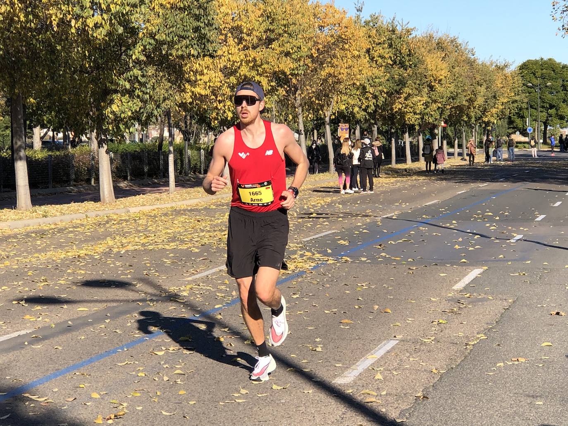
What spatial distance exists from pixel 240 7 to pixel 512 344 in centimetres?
2859

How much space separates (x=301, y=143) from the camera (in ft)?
141

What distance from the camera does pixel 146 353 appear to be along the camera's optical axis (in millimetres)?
6523

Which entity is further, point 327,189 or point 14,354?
point 327,189

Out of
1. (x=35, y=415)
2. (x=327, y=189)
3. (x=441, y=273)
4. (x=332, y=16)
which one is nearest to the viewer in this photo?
(x=35, y=415)

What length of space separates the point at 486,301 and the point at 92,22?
11983 mm

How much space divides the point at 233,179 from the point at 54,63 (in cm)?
1464

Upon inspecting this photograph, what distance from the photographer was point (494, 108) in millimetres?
71312

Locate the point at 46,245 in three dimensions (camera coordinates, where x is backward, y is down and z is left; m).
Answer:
(-14.63, 0.60, 4.37)

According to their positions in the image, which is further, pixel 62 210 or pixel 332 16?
pixel 332 16

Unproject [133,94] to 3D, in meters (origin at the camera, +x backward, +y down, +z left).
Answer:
(-23.64, -3.54, 4.49)

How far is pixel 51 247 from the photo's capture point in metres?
14.3

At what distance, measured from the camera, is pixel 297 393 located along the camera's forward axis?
17.7 feet

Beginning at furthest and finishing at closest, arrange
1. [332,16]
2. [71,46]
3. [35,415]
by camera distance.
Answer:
[332,16] > [71,46] > [35,415]

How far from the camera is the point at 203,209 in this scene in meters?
22.7

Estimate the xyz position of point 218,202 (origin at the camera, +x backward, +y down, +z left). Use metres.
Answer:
(-25.28, -0.33, 2.09)

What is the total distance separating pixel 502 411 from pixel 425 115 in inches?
1945

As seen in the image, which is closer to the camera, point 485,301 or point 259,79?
point 485,301

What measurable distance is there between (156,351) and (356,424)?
2.41 meters

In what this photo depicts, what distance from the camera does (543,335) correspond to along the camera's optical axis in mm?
6922

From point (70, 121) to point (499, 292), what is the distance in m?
16.8

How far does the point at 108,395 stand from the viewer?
17.7ft

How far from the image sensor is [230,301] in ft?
28.5
